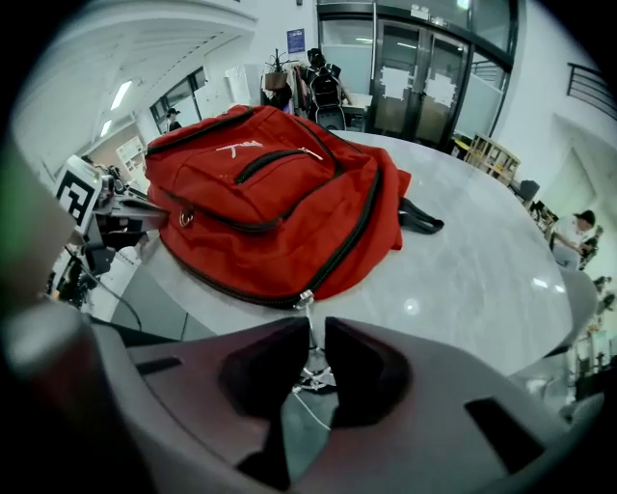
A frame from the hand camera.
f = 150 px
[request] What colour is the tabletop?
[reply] White
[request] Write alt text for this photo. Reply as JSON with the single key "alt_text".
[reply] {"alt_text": "Fisheye view from a gripper facing a backpack lying on a round table in a bright indoor room"}
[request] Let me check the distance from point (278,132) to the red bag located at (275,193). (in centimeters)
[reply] 14.3 centimeters.
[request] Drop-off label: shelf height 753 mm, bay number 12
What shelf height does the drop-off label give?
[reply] 753 mm
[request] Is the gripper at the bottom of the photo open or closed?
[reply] Nearly closed
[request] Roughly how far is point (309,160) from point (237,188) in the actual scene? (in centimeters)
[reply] 11.9 centimeters.
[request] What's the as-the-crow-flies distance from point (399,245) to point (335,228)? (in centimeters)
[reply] 8.6 centimeters.
